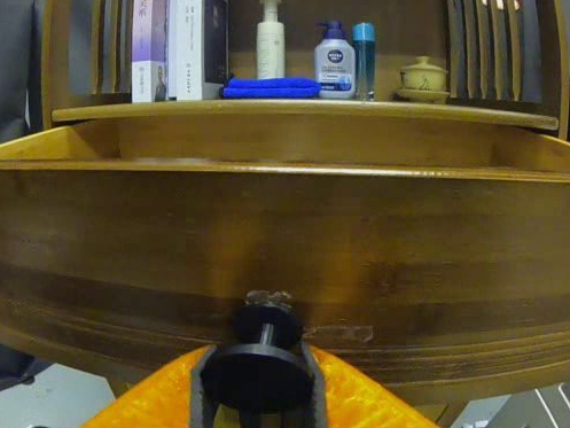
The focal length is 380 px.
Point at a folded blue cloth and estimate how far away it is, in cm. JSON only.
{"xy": [271, 85], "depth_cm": 49.3}
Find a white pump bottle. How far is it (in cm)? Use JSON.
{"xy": [271, 39], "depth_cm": 52.8}
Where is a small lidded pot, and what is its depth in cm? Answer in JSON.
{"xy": [422, 79], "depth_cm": 50.9}
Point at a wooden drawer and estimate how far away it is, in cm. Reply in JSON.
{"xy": [305, 246], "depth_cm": 13.2}
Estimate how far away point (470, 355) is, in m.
0.145
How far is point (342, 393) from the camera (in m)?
0.100
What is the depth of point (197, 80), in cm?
45.4
